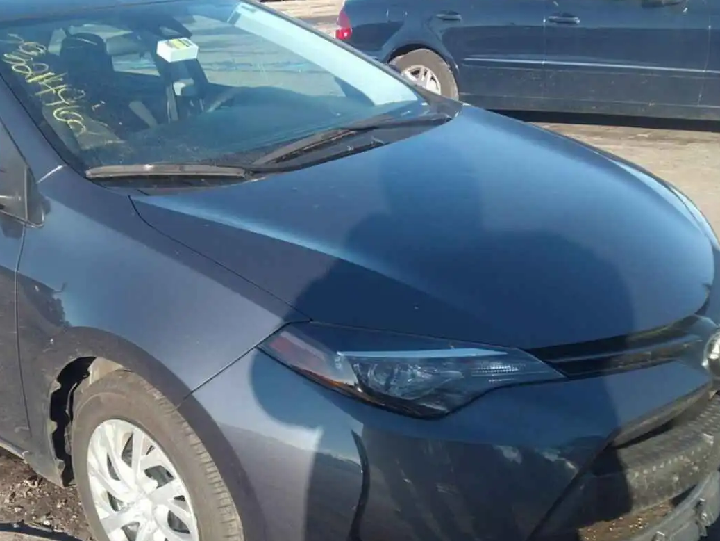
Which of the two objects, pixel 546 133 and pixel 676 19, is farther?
pixel 676 19

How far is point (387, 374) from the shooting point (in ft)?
7.59

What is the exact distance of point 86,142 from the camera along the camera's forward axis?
303cm

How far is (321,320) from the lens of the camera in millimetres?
2391

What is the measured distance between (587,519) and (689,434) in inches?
15.2

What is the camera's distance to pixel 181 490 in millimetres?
2576

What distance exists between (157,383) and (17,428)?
0.84m

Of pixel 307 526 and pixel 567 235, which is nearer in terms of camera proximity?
pixel 307 526

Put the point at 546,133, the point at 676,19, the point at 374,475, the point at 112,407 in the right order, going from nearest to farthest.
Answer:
the point at 374,475 → the point at 112,407 → the point at 546,133 → the point at 676,19

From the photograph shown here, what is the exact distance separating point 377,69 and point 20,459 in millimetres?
2063

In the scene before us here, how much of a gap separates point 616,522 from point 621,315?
0.50m

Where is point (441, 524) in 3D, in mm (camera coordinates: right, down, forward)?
(179, 561, 2264)

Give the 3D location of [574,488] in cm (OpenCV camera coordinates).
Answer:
(47, 49, 232)

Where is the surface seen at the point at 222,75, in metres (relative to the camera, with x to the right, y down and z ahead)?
(-0.50, -0.70, 3.69)

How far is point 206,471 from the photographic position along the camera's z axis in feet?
8.11

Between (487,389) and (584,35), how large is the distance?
21.1ft

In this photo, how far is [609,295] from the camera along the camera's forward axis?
8.56 feet

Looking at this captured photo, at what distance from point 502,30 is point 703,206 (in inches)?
109

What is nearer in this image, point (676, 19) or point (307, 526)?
point (307, 526)

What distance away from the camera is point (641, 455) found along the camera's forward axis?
2.45 metres

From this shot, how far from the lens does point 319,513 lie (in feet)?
7.58

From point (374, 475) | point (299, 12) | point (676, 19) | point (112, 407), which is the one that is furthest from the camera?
point (299, 12)

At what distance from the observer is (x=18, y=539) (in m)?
3.19
